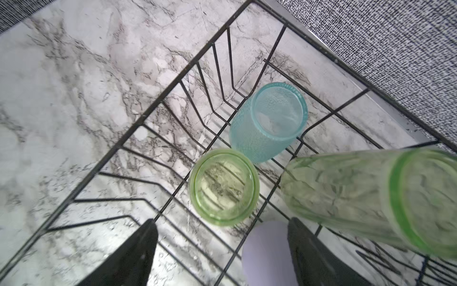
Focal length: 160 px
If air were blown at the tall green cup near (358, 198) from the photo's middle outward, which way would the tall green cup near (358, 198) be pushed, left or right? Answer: right
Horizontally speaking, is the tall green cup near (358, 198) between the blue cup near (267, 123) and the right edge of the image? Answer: yes
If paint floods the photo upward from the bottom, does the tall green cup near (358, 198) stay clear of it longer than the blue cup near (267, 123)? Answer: no
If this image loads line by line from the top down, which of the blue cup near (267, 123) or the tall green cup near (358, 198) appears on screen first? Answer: the blue cup
